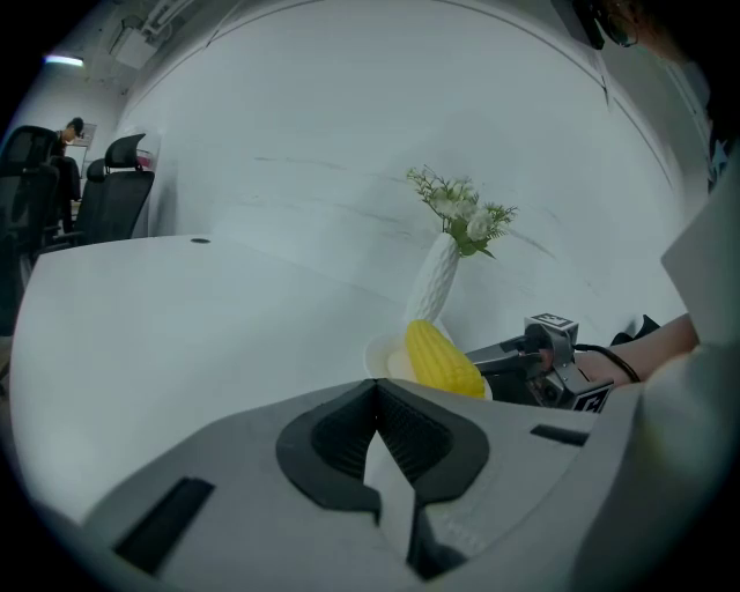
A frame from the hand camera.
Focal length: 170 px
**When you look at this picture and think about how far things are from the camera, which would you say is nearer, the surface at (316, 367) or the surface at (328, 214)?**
surface at (316, 367)

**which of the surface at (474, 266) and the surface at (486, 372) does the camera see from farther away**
surface at (474, 266)

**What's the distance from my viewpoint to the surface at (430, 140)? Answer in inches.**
15.3

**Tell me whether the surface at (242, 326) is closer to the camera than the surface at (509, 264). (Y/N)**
Y.

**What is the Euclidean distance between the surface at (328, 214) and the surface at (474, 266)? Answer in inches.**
18.0

